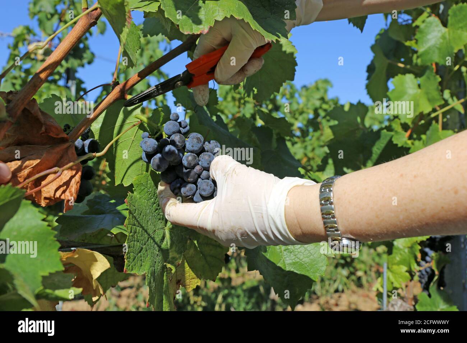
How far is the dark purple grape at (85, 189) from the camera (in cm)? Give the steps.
Edges: (85, 179), (85, 196)
Physical size ≈ 1.9 cm
Size in pixels = 196 - 179 = 17 px
Focal length ≈ 390 px
Depth = focal length × physical size / size in pixels = 390 × 1.9 / 17 = 43.6 cm
